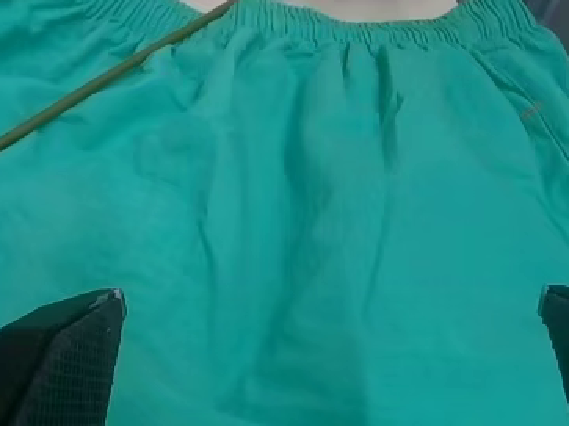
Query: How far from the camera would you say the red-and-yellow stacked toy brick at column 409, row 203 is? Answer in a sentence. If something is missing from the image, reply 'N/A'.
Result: N/A
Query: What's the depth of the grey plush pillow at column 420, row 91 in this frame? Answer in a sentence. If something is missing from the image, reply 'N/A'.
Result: N/A
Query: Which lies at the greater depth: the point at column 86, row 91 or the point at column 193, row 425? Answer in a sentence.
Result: Of the point at column 86, row 91 and the point at column 193, row 425, the one farther from the camera is the point at column 86, row 91.
